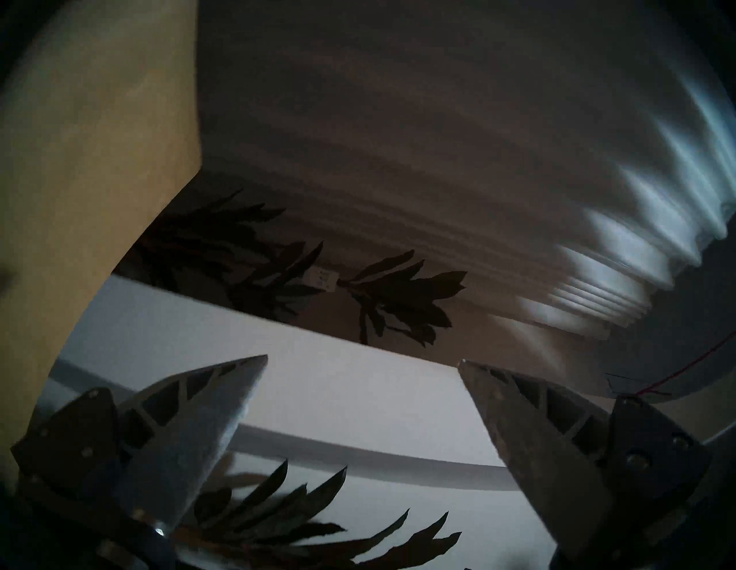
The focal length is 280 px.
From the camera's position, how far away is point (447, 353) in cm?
138.0

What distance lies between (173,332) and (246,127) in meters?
0.745

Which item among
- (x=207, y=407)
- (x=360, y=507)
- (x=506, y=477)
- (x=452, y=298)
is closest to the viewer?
(x=207, y=407)

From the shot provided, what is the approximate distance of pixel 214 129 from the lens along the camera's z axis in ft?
2.999

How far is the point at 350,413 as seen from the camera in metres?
0.519

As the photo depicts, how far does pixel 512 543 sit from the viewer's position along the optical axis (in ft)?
2.934

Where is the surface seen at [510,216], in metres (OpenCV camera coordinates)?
(0.587, -0.268, 1.076)

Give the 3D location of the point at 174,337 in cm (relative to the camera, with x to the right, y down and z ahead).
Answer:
(-36.7, 10.5, 50.7)

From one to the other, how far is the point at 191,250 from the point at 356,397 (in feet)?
2.811

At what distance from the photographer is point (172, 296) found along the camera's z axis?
1.793 feet

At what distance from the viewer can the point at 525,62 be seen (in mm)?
673

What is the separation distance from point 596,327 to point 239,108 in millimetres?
2188

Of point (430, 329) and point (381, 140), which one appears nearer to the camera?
point (381, 140)

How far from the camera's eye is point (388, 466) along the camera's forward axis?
654mm

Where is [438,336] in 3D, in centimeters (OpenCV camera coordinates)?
(38.5, 27.3, 142.4)

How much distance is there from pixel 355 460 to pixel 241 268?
0.819m

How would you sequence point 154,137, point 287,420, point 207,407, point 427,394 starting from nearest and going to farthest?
point 207,407 < point 154,137 < point 287,420 < point 427,394

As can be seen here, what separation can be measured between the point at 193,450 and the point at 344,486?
3.498ft

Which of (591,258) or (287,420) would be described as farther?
(591,258)

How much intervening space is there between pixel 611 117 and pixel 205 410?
4.053 feet

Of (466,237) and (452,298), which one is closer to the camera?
(466,237)

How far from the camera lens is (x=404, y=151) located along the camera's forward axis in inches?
36.39

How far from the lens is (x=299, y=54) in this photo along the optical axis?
722mm
